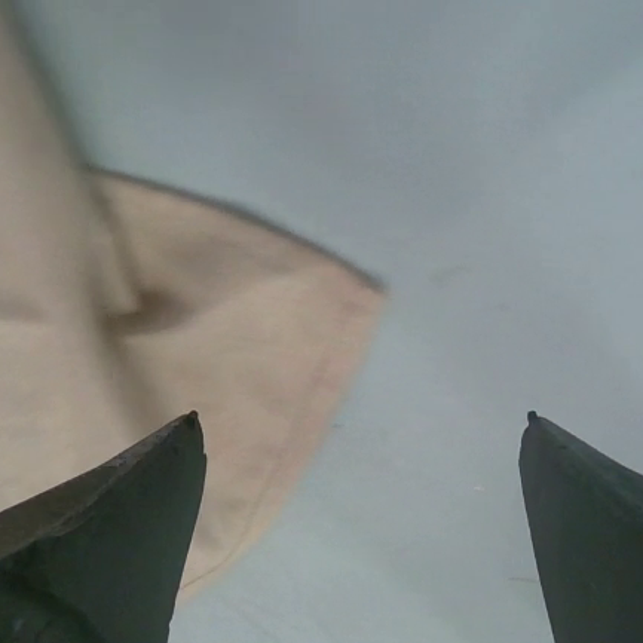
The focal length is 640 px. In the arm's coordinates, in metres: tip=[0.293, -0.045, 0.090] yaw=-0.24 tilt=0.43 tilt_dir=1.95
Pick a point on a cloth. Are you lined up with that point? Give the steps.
Cloth: at (2, 303)
Going straight down, the gripper lands at: (423, 285)
Gap right in the picture ≈ -0.175 m
Gap up in the picture ≈ -0.028 m
Picture right, in the arm's axes = (cos(yaw), sin(yaw)) = (cos(-0.24), sin(-0.24)) = (0.971, -0.238)
Picture up, in the arm's axes = (-sin(yaw), cos(yaw)) = (0.238, 0.971)
Move = gap right × picture right + gap up × picture up = -0.175 × (0.971, -0.238) + (-0.028) × (0.238, 0.971) = (-0.177, 0.014) m
Target = tip + move = (0.293, -0.045) + (-0.177, 0.014) = (0.116, -0.031) m
Length of the move = √((-0.177)² + 0.014²) = 0.178 m
Lined up (within 0.02 m)? 0.178 ≥ 0.02, so no
